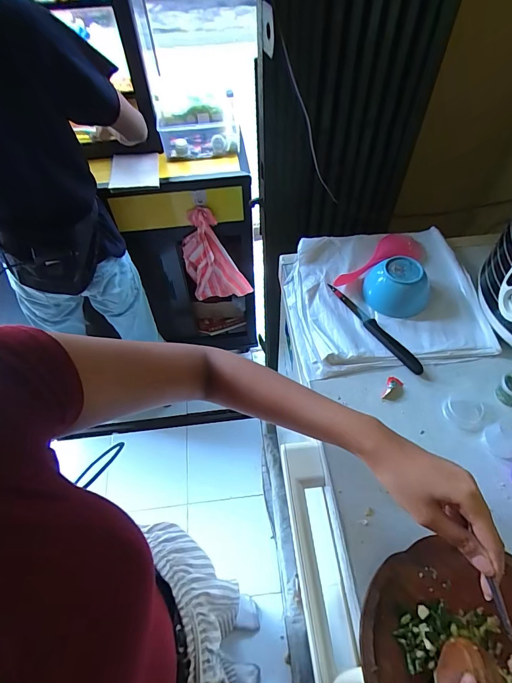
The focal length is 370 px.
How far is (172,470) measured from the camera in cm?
143.1

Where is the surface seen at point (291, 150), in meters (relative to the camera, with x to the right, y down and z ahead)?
(0.062, -0.334, 0.645)

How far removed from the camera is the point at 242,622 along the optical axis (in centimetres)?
112.5

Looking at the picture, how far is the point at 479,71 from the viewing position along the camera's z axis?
602mm

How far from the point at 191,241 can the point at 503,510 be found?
3.300ft

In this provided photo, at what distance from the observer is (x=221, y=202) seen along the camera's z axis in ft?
3.499

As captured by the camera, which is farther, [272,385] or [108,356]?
[272,385]

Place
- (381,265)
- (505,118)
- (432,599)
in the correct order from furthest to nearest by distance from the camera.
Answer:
1. (505,118)
2. (381,265)
3. (432,599)

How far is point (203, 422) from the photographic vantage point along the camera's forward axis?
1534mm

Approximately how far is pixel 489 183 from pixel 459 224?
9.7 centimetres

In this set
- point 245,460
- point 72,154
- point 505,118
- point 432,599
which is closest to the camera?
point 432,599

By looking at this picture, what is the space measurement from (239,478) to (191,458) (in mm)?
211

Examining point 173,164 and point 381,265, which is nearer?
point 381,265

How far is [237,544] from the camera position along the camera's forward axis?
128.7cm

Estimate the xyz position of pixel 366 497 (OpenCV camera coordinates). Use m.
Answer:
(0.126, 0.176, 0.418)

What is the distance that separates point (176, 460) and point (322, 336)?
1.110 metres

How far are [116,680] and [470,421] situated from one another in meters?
0.436

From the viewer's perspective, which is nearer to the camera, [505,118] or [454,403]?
[454,403]

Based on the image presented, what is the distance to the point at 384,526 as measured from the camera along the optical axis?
40.0 cm

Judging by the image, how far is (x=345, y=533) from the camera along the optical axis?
40.4 centimetres

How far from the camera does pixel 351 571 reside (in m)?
0.387

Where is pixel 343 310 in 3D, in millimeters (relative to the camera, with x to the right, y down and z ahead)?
(135, -47, 567)

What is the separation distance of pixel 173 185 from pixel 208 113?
0.891 ft
